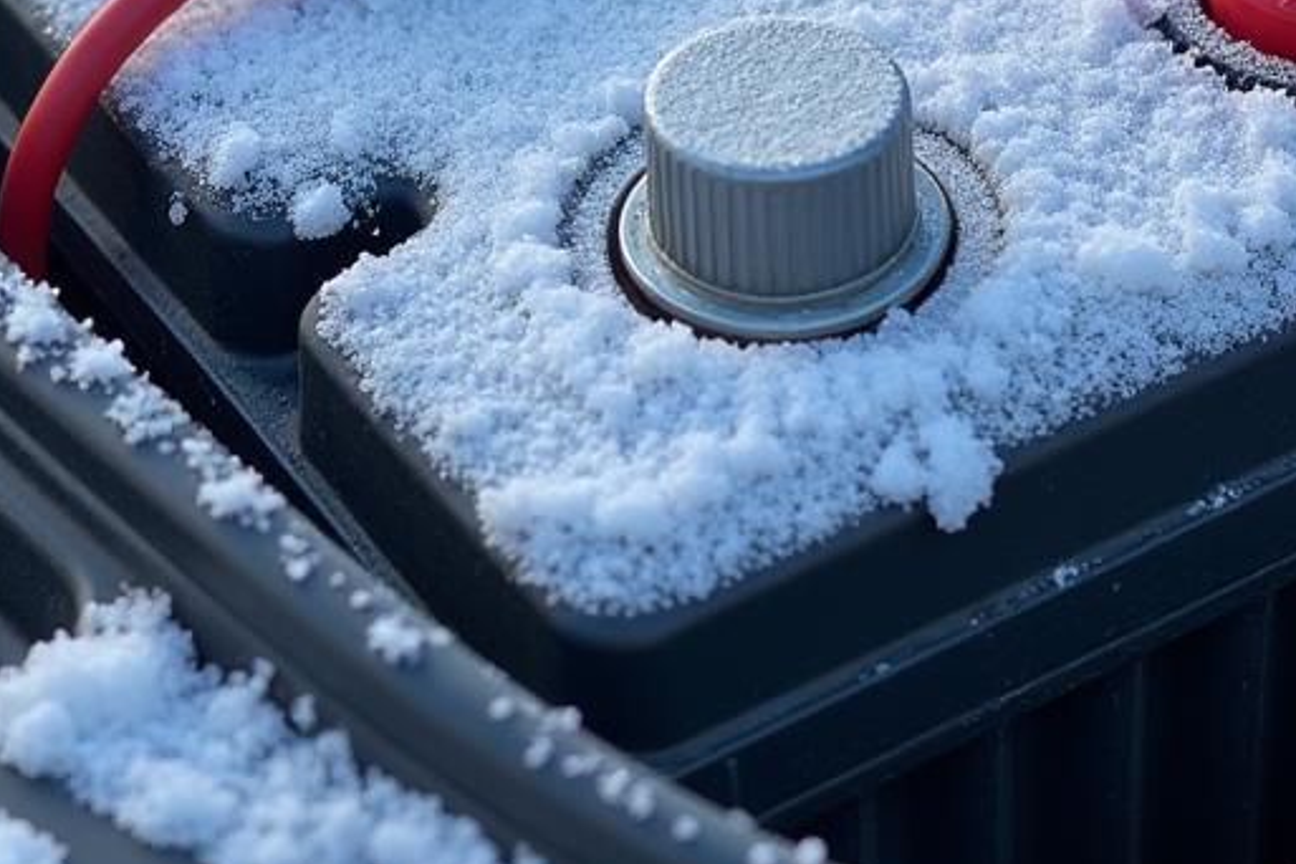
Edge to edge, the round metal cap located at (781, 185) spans 3.6 cm.
